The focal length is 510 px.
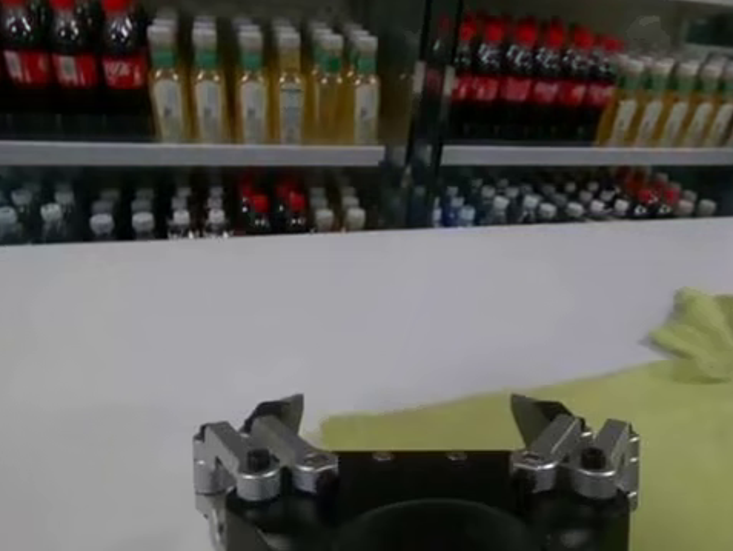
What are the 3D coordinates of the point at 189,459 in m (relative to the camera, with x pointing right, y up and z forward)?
(-0.099, -0.103, 0.284)

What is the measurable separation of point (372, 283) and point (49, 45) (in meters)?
0.735

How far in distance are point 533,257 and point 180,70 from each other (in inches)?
27.77

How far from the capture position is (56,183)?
3.419 feet

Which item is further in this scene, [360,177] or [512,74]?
[360,177]

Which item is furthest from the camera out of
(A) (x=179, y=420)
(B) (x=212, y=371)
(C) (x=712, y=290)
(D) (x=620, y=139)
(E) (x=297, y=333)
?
(D) (x=620, y=139)

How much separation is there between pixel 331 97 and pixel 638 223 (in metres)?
0.605

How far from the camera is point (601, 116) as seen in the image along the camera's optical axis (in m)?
1.153

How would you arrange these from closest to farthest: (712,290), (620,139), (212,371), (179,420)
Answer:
1. (179,420)
2. (212,371)
3. (712,290)
4. (620,139)

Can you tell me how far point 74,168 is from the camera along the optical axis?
3.557 feet

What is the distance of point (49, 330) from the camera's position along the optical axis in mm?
363

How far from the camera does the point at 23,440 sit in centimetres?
28.4

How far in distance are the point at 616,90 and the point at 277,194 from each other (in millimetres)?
802

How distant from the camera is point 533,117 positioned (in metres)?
1.104

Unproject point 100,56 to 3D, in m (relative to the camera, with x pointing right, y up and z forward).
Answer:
(-0.441, 0.362, 0.849)

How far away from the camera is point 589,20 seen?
133.6 cm

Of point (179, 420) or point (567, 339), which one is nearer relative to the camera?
point (179, 420)

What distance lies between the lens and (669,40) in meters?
1.446

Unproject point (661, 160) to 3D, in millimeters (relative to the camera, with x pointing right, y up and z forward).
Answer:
(725, 281, 1224)

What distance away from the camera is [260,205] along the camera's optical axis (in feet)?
3.391

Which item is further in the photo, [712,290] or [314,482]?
[712,290]

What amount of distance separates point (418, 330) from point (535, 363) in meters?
0.093

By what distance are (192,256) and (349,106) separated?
0.624 m
